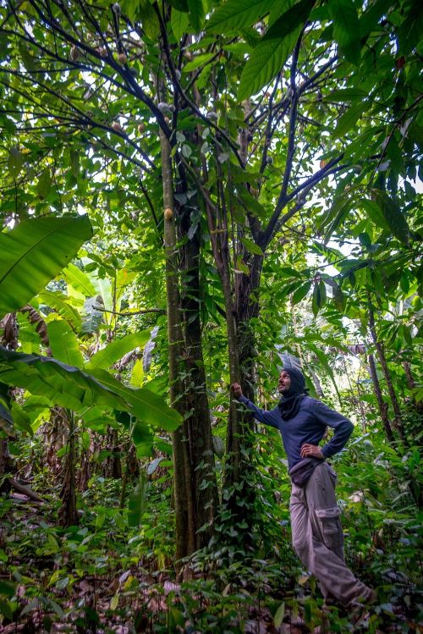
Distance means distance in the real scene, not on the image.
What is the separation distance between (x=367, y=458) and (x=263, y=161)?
11.6ft

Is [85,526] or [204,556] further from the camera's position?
[85,526]

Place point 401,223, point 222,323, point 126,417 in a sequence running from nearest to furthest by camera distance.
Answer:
point 401,223 → point 126,417 → point 222,323

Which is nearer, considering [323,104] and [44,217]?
[44,217]

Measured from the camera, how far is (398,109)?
142 centimetres

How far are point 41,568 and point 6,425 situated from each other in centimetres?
210

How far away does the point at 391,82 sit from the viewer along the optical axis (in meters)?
1.44

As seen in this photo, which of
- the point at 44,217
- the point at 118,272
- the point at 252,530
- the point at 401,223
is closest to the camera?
the point at 401,223

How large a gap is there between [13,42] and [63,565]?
3878mm

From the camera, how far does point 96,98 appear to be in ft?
11.6

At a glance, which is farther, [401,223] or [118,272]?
[118,272]

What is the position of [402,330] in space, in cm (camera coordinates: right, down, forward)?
(145, 10, 288)

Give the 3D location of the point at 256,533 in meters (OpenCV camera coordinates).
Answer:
(0.31, 1.47, 2.58)

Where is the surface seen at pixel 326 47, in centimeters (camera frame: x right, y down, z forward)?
(84, -198, 279)

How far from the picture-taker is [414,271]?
187 centimetres

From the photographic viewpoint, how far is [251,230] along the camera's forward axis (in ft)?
10.9

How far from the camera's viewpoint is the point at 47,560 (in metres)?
2.57

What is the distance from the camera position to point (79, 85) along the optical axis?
358cm

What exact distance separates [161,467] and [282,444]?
176 cm

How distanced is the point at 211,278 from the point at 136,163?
46.1 inches

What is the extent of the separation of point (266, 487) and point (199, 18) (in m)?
2.79

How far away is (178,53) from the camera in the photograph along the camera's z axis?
2.71 m

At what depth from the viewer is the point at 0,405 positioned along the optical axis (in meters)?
1.32
